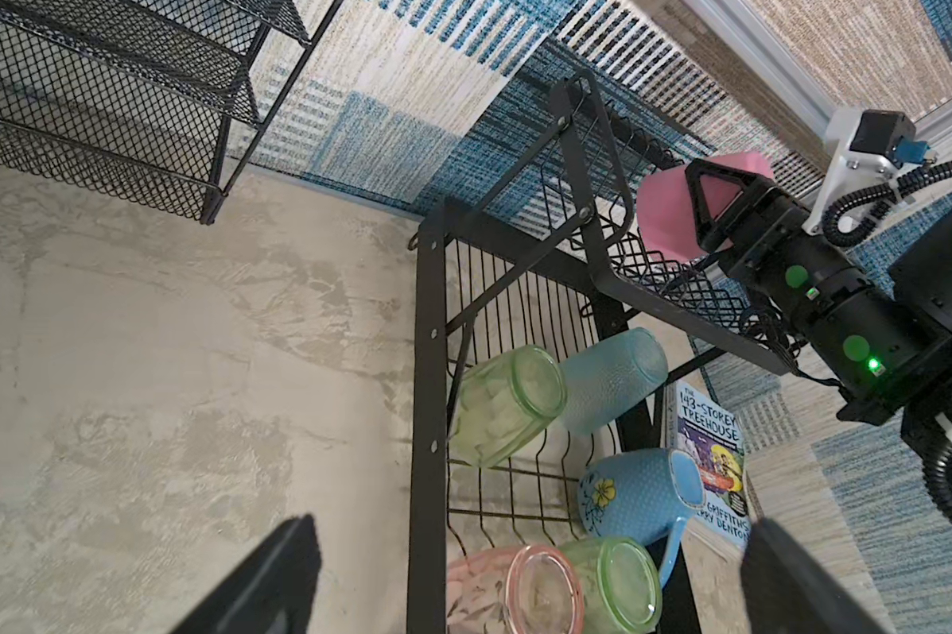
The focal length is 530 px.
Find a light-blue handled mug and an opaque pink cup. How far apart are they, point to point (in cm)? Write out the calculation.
Light-blue handled mug: pixel (631, 492), depth: about 50.4 cm
Opaque pink cup: pixel (659, 221), depth: about 45.2 cm
Offset in the image plane: about 23.9 cm
Depth offset = 50.4 - 45.2 = 5.2 cm
Distance = sqrt(offset in the image plane^2 + depth offset^2) = sqrt(23.9^2 + 5.2^2) = 24.5 cm
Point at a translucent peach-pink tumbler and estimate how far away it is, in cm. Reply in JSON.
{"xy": [511, 607], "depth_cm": 33.6}
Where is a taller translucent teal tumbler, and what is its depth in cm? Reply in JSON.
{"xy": [615, 376], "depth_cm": 53.8}
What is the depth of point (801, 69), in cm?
50.8
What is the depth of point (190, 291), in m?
0.415
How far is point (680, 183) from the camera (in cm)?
44.1
